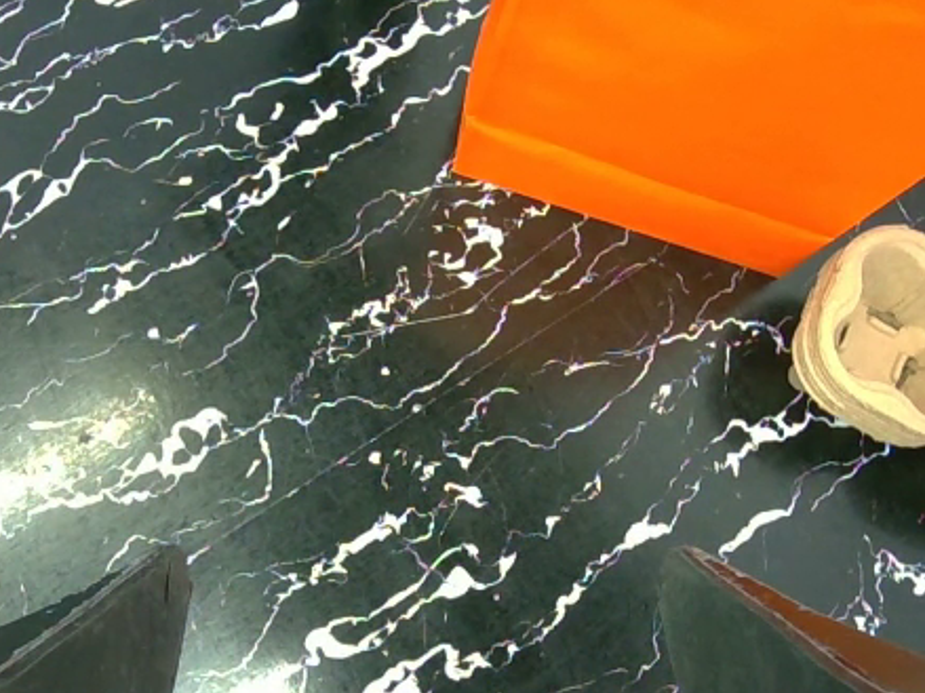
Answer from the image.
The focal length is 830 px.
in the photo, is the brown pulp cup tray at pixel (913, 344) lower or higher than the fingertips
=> higher
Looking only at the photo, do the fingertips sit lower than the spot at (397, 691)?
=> no
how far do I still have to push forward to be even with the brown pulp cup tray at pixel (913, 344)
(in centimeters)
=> 27.5
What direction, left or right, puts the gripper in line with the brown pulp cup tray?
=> right
